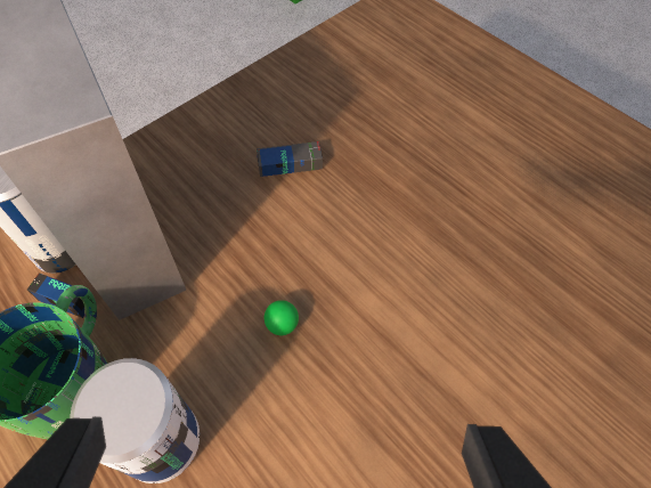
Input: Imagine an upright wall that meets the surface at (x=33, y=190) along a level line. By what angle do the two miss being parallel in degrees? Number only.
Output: 0
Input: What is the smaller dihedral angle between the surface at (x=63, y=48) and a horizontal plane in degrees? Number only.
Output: 0
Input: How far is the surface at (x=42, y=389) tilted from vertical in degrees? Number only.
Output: 90
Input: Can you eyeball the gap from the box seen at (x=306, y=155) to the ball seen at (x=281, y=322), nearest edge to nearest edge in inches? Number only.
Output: 6
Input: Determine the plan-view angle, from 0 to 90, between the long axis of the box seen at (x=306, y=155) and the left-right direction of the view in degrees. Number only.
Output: 10
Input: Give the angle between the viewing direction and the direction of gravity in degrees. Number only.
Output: 30
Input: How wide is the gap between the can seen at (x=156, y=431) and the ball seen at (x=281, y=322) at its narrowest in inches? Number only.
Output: 4
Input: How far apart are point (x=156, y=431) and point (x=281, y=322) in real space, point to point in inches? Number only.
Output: 6
